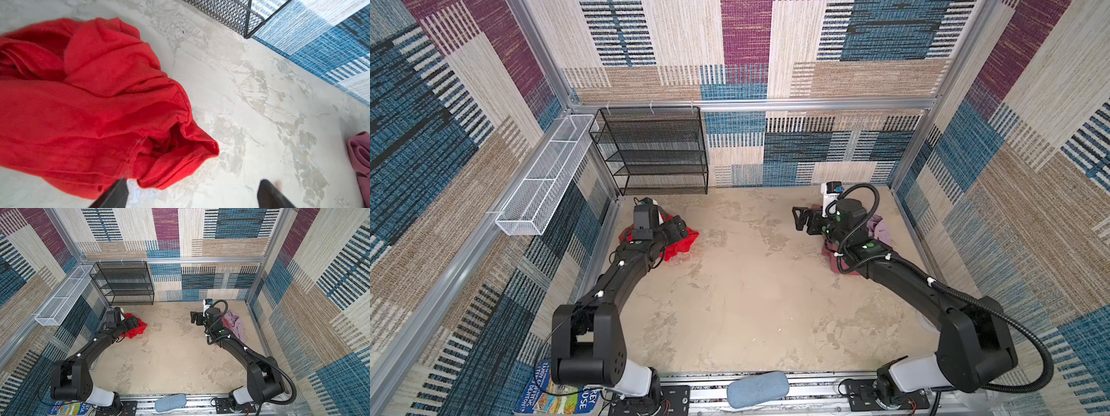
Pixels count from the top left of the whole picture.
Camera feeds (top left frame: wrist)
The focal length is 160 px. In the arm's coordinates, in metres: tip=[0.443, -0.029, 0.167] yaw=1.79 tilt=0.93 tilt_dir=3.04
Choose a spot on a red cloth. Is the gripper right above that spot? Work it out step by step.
Red cloth: pixel (83, 107)
Spot straight below the gripper: (160, 182)
Offset right in the image ≈ -0.078 m
Offset up in the image ≈ 0.062 m
Image right, in the arm's axes = (cos(yaw), sin(yaw)) = (cos(1.79), sin(1.79)) = (-0.217, 0.976)
Image up, in the arm's axes = (-sin(yaw), cos(yaw)) = (-0.976, -0.217)
Move = offset right × image right + offset up × image up = -0.078 × (-0.217, 0.976) + 0.062 × (-0.976, -0.217) = (-0.044, -0.090) m
New position = tip + move = (0.443, -0.029) + (-0.044, -0.090) = (0.399, -0.119) m
Length of the move = √((-0.044)² + (-0.090)²) = 0.100 m
Lined up (within 0.02 m)? 0.100 ≥ 0.02, so no
